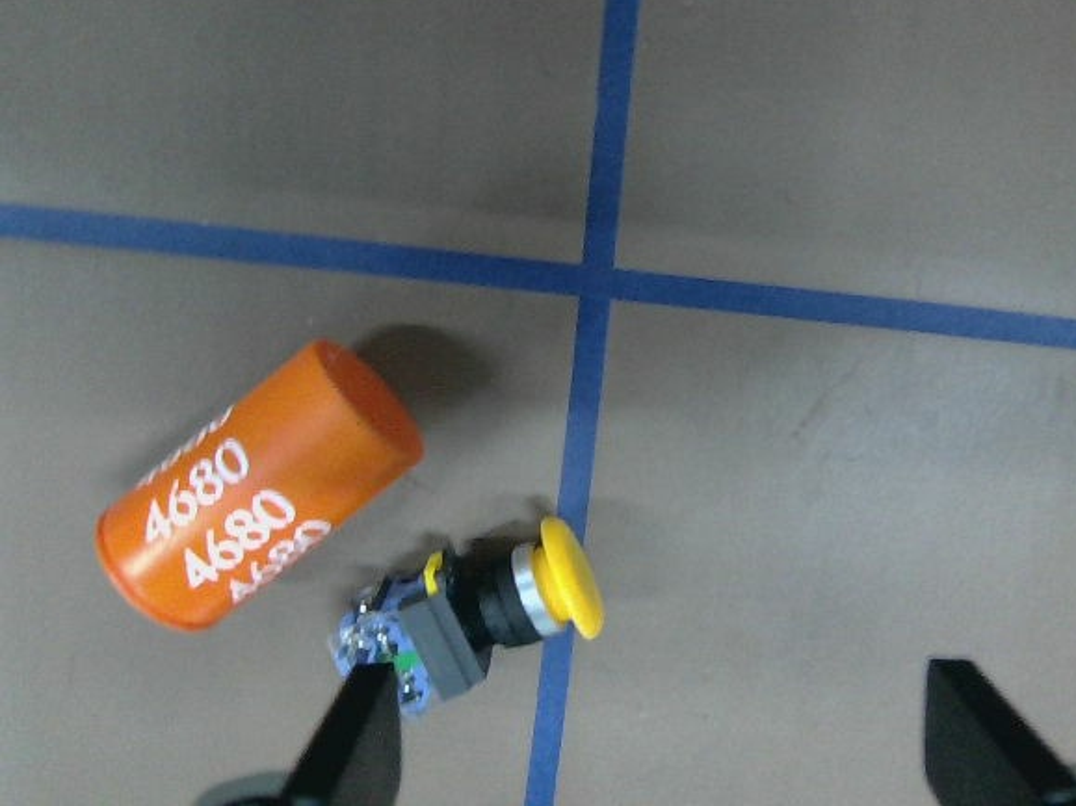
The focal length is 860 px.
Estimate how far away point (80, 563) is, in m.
0.269
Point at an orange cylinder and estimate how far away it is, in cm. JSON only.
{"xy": [270, 476], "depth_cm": 22.3}
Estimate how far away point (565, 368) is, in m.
0.270
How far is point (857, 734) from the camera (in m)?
0.302
